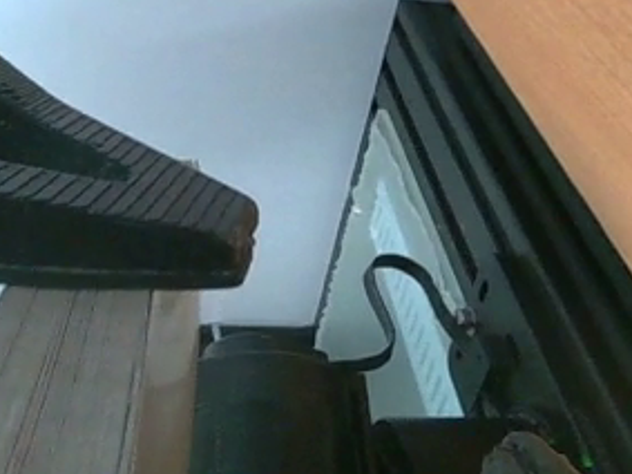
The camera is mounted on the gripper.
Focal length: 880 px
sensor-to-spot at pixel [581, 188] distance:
12.0 inches
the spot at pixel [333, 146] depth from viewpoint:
22.7 inches
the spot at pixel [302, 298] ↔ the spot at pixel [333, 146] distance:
5.5 inches
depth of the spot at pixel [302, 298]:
26.2 inches
